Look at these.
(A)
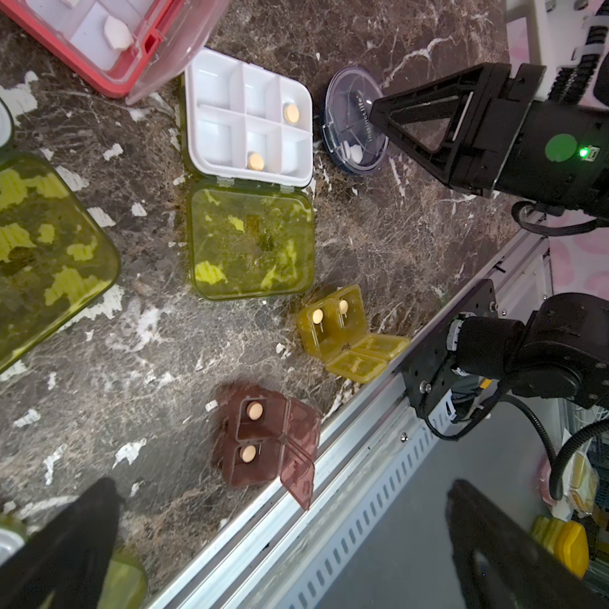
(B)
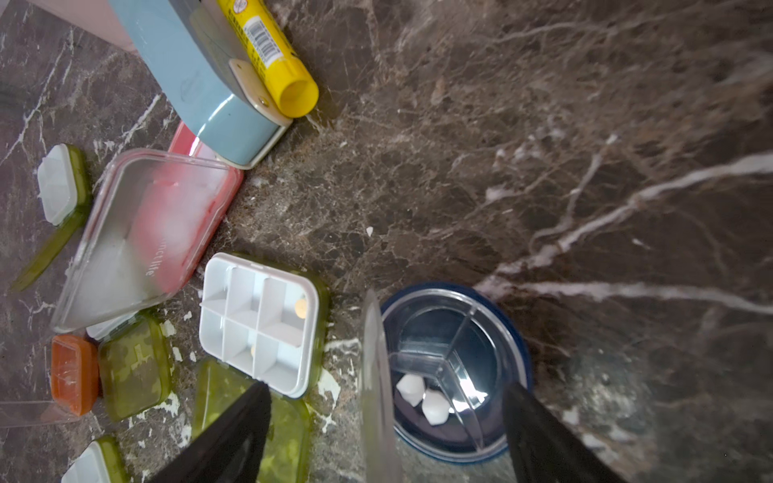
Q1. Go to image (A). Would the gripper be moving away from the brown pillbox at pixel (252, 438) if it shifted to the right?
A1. Yes.

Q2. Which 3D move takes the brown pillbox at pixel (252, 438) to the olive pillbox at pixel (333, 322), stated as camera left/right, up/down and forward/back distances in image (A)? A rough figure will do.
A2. 2 inches right / 3 inches up / 2 inches forward.

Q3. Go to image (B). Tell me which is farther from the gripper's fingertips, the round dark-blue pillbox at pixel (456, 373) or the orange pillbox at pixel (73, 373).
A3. The orange pillbox.

